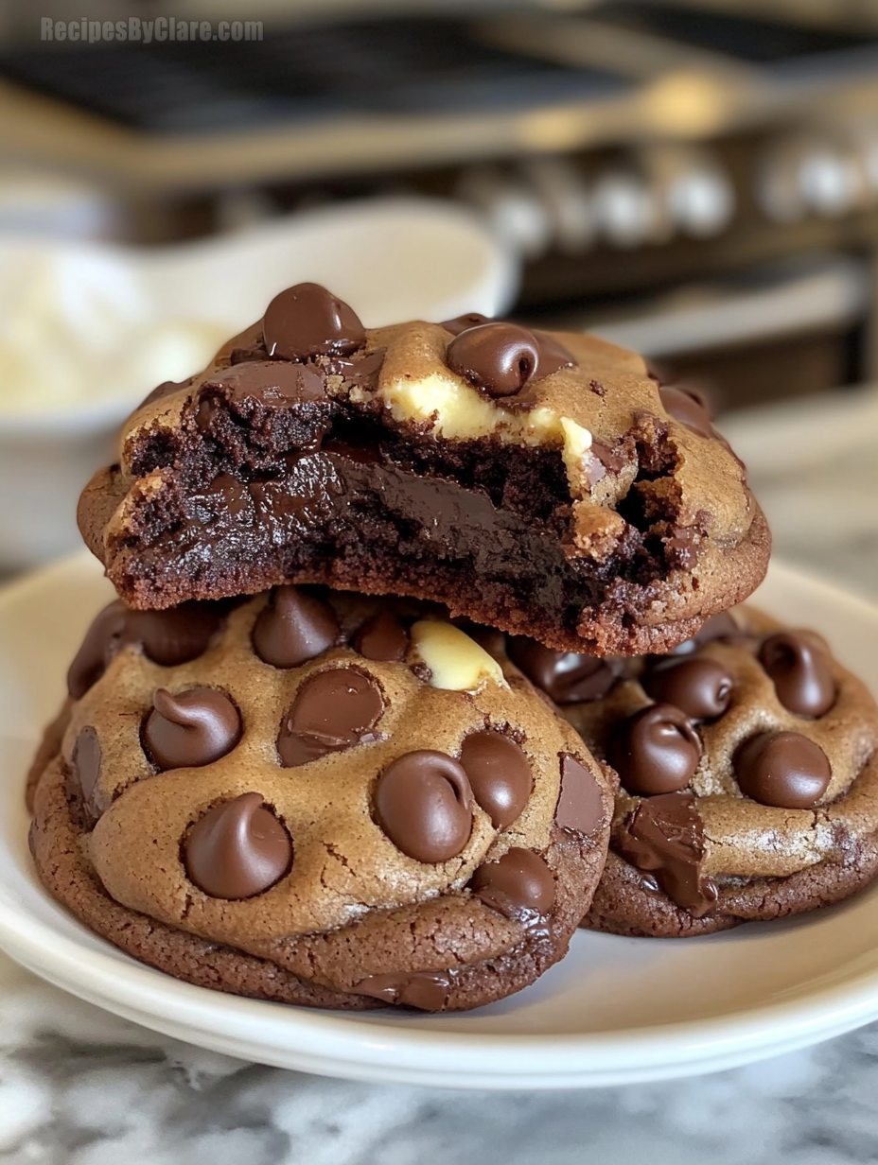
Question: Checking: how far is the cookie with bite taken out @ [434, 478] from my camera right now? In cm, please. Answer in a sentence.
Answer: The estimated depth of the cookie with bite taken out @ [434, 478] from the camera is 26.0 cm.

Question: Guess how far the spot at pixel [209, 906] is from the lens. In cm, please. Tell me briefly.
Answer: The spot at pixel [209, 906] sits 23.0 cm from the camera.

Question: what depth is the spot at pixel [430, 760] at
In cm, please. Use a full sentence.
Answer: The camera's distance to the spot at pixel [430, 760] comes out to 23.3 cm.

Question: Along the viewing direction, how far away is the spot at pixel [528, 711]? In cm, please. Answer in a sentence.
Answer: The estimated depth of the spot at pixel [528, 711] from the camera is 24.7 cm.

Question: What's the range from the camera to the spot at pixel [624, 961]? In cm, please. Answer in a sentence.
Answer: The z-distance from the camera to the spot at pixel [624, 961] is 24.3 cm.

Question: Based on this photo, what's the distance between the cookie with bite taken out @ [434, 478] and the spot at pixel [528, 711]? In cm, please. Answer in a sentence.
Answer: The Euclidean distance from the cookie with bite taken out @ [434, 478] to the spot at pixel [528, 711] measures 3.5 cm.

